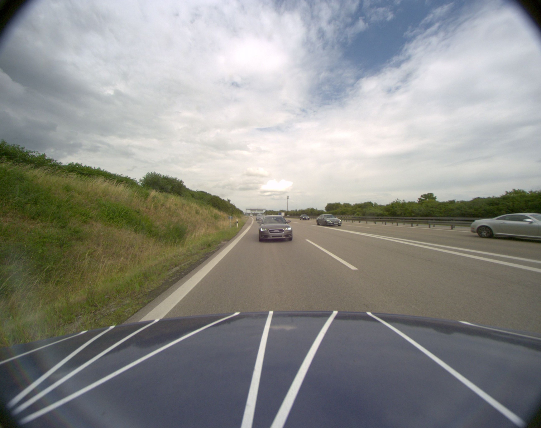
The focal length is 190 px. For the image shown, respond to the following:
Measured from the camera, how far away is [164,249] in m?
10.8

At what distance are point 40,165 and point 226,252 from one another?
19574 millimetres

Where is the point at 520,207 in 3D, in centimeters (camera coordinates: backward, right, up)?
(-2556, 3346, 112)

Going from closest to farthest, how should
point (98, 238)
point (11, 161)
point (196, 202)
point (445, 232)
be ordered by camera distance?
point (98, 238) → point (445, 232) → point (11, 161) → point (196, 202)

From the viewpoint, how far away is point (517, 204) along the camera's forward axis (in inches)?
1014

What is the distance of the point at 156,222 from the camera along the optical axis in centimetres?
1190

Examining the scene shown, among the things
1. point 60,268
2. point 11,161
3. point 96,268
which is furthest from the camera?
point 11,161

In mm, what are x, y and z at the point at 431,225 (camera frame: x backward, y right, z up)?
(-13635, 11499, -675)

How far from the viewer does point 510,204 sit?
26867mm

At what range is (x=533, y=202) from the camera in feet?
82.7

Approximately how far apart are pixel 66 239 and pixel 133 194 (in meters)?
10.7

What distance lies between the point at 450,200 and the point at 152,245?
50.1 metres

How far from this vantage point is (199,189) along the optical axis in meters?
61.3

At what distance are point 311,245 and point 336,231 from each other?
8181 millimetres

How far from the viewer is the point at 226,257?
7.38 metres

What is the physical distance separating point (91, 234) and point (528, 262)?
15.8 m

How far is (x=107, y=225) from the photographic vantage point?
956 centimetres

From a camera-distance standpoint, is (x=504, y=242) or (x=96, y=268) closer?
(x=96, y=268)

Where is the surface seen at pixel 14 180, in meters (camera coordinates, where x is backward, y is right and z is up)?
(-7.78, -10.54, 1.48)

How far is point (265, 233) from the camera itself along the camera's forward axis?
33.0ft

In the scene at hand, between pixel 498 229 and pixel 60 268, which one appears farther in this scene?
pixel 498 229

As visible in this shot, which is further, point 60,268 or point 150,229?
point 150,229

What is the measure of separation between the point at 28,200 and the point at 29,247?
8.71ft
